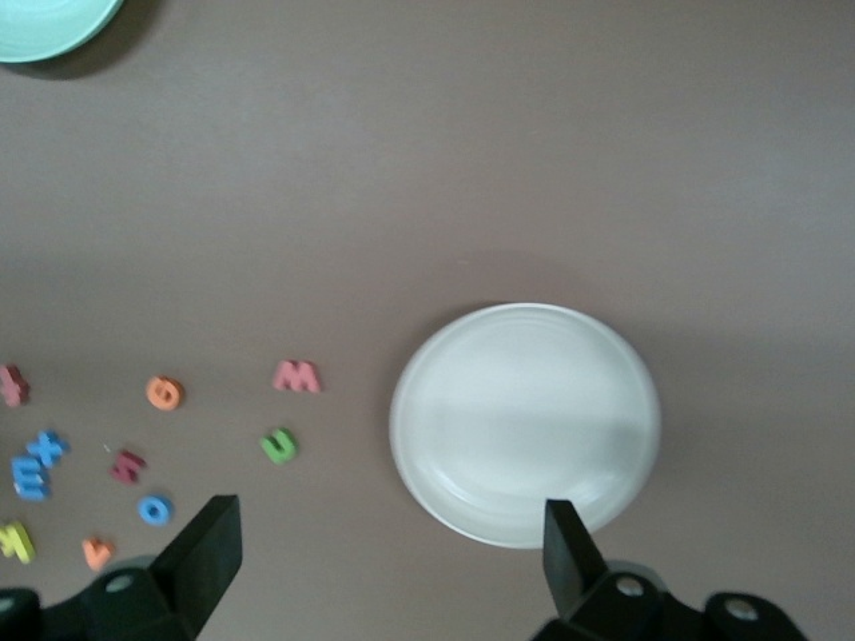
How far is the blue plate near (40, 30) from where the picture was taken?
(a) 1050 mm
(b) 525 mm
(c) 742 mm
(d) 371 mm
Answer: (d)
For the next grasp on the blue plate near (40, 30), shift left or shift right?
(a) left
(b) right
Answer: (a)
In the camera on the hand, the blue plate near (40, 30) is how much up or down from the gripper center line?
(a) 245 mm down
(b) 245 mm up
Answer: (b)
